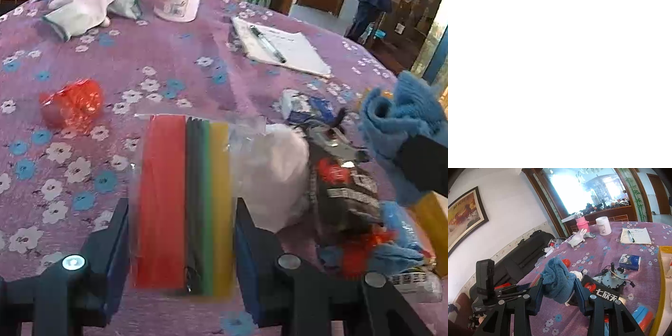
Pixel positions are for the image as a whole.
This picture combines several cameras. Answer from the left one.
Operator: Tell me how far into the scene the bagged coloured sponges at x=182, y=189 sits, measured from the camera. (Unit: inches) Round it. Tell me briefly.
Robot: From the viewpoint of this photo, the bagged coloured sponges at x=182, y=189 is 5 inches away.
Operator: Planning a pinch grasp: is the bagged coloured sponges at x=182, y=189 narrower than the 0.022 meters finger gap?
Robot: No.
